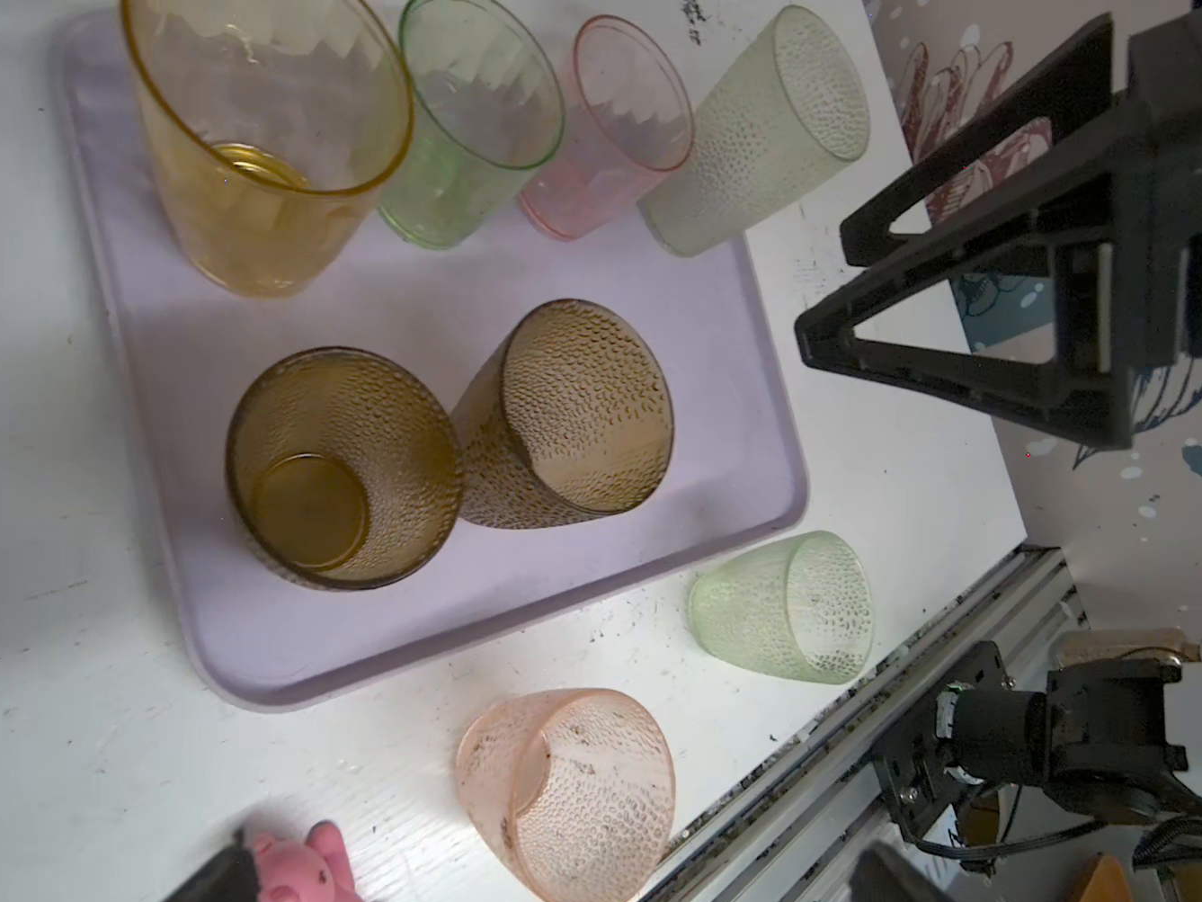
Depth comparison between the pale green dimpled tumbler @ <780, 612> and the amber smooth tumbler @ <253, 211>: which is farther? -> Measured from the camera, the farther of the pale green dimpled tumbler @ <780, 612> and the amber smooth tumbler @ <253, 211> is the pale green dimpled tumbler.
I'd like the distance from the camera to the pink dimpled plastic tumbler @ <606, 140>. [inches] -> Seen from the camera, the pink dimpled plastic tumbler @ <606, 140> lies at a depth of 10.9 in.
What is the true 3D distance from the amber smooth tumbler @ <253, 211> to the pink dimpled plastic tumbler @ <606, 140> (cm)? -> The vector from the amber smooth tumbler @ <253, 211> to the pink dimpled plastic tumbler @ <606, 140> has a length of 16.3 cm.
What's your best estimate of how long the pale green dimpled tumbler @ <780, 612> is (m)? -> At full length, the pale green dimpled tumbler @ <780, 612> measures close to 0.097 m.
